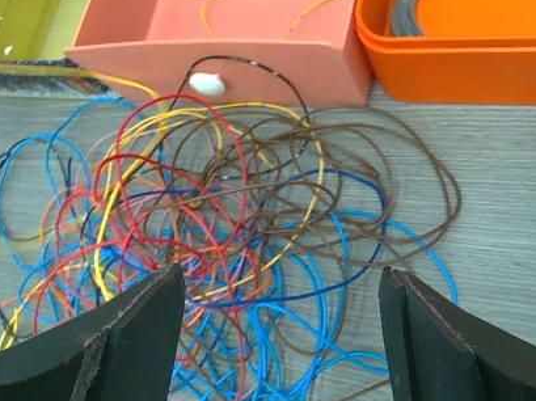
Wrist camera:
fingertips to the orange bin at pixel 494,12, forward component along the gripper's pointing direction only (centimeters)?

approx. 19.6 cm

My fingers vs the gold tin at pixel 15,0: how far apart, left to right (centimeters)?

left: 24.6 cm

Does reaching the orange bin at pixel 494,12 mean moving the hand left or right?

right

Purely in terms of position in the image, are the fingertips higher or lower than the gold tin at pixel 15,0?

lower

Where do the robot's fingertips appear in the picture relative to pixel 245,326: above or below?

above

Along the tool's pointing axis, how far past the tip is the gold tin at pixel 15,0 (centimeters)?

approx. 36.0 cm

